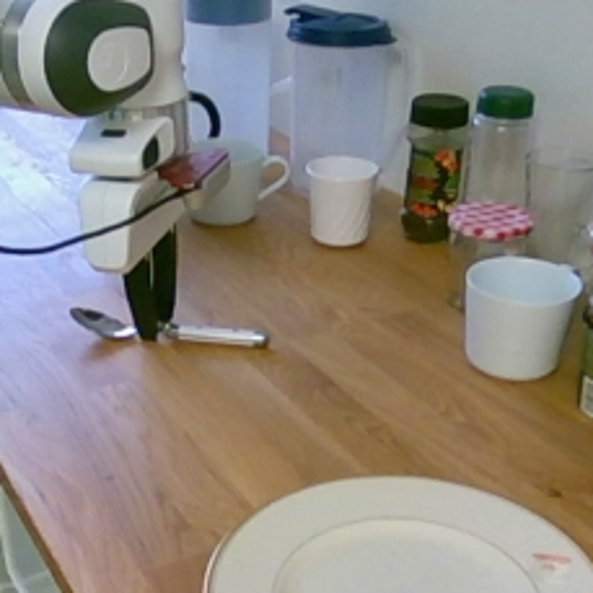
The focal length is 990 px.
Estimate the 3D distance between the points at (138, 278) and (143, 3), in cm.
23.2
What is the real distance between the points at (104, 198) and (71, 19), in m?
0.144
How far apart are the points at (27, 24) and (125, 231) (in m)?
0.173
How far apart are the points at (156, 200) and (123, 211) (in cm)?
7.6
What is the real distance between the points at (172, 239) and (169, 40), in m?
0.196
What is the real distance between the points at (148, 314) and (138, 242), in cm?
9.0
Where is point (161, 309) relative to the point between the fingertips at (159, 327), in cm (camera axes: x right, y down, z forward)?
0.1, -2.0, 1.9
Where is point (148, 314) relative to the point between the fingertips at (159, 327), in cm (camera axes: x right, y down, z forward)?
-0.5, -0.7, -5.0
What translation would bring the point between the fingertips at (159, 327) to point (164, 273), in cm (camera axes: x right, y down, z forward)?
0.5, -5.3, -0.4
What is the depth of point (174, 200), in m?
0.923
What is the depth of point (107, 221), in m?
0.820
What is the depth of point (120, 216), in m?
0.815
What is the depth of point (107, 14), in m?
0.732
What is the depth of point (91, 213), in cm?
82.1
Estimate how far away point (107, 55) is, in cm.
73.9
